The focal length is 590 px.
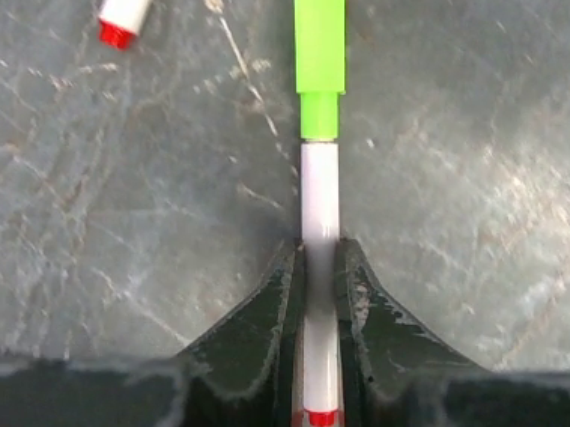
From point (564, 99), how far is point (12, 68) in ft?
0.46

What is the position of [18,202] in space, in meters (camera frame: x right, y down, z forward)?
(-0.068, -0.003, 0.156)

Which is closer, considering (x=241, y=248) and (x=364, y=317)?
(x=364, y=317)

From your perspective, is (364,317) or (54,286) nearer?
(364,317)

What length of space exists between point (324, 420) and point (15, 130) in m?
0.11

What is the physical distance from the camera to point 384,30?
0.14 meters

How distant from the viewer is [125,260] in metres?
0.16

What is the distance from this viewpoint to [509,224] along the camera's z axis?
0.15 m

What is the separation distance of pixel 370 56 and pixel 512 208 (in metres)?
0.05

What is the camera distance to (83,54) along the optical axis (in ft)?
0.49

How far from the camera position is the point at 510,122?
145 millimetres

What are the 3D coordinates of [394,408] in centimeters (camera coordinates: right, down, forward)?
(0.8, 1.4, 4.3)

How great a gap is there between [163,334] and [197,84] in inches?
2.56

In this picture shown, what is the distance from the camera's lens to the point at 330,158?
0.466 feet

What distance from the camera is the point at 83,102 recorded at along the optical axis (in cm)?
15.2

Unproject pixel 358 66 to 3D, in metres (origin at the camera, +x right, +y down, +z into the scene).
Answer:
(0.019, -0.037, 0.146)

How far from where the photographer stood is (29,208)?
15.6cm

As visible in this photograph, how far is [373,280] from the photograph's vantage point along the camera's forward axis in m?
0.11

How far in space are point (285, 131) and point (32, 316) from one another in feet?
0.27

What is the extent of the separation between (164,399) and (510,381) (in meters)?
0.02
